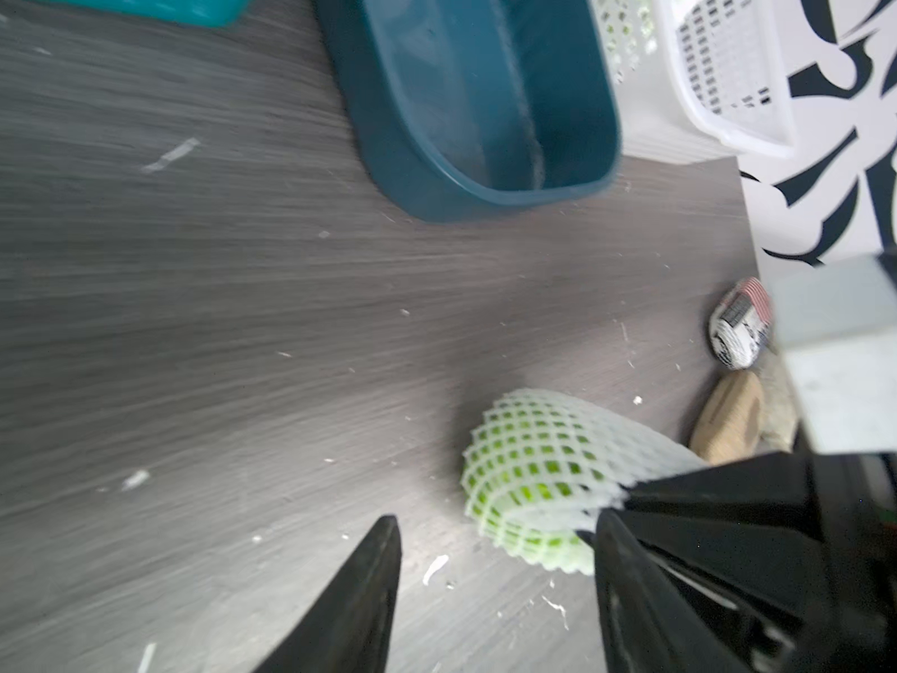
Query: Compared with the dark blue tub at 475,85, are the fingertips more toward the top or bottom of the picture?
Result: bottom
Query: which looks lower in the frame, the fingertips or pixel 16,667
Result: pixel 16,667
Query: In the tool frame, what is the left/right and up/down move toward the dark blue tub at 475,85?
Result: 1.0 cm left, 10.8 cm up
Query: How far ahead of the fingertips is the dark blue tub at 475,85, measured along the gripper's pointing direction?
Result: 23.1 cm
